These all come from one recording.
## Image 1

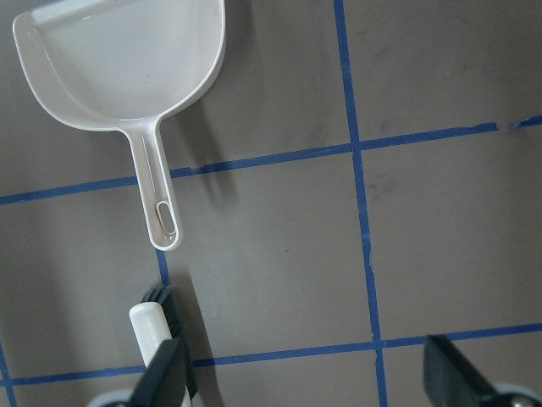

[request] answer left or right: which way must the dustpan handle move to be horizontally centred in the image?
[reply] Right.
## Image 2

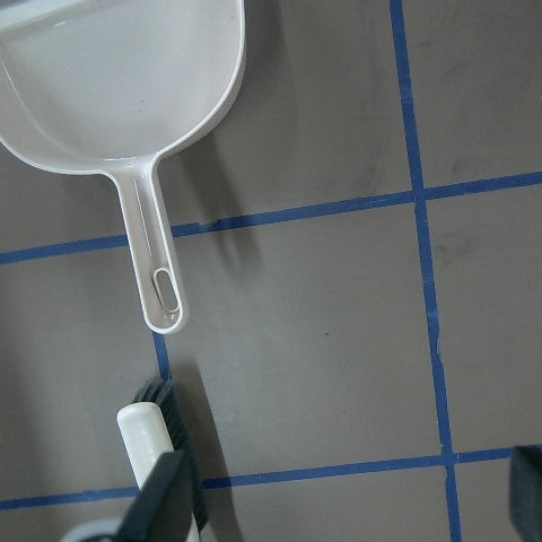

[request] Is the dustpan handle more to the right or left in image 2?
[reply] Left.
